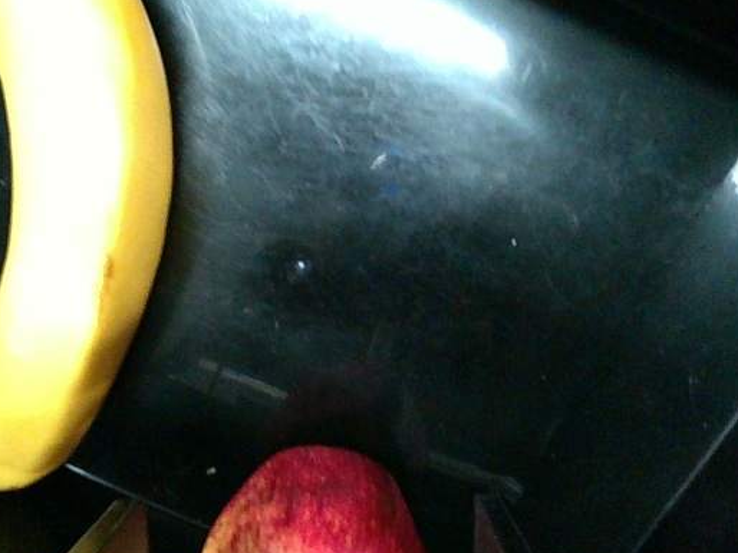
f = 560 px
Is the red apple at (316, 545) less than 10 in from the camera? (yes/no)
yes

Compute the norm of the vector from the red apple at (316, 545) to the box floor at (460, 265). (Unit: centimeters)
9.2 cm

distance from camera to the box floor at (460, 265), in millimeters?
177 mm

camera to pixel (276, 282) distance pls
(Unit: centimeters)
18.3 cm

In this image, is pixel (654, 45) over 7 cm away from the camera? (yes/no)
yes

